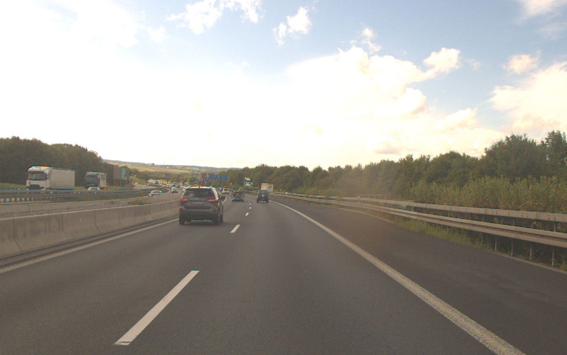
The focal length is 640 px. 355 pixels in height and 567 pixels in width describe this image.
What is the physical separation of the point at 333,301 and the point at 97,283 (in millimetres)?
4232

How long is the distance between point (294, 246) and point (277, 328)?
36.0 ft

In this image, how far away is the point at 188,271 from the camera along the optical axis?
40.1ft

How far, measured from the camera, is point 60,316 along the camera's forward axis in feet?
26.0

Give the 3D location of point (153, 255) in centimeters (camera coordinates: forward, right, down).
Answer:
(1536, -314, 180)

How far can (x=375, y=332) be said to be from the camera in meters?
6.98

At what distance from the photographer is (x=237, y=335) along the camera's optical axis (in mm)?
6927

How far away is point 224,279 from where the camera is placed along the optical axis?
36.8 ft

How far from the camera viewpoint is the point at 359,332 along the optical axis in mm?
7003

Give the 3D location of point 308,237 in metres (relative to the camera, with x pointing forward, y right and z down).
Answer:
(21.96, 0.85, 1.96)

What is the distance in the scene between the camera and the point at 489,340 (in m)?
6.66

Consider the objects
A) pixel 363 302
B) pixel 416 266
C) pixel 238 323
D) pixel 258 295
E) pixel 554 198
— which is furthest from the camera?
pixel 554 198

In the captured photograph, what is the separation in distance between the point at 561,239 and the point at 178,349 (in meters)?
11.0

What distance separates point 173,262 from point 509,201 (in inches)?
409

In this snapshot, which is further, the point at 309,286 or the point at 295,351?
the point at 309,286

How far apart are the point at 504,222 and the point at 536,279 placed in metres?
8.75

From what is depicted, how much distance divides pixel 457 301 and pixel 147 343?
4758mm

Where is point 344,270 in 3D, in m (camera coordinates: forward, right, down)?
(12.79, 1.23, 1.78)

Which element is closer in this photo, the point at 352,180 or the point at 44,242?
the point at 44,242

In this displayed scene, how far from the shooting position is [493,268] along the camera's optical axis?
13198 mm

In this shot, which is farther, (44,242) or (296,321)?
(44,242)

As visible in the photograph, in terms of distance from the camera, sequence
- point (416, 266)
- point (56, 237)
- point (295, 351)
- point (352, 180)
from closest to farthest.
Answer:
point (295, 351), point (416, 266), point (56, 237), point (352, 180)

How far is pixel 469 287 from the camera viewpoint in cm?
1047
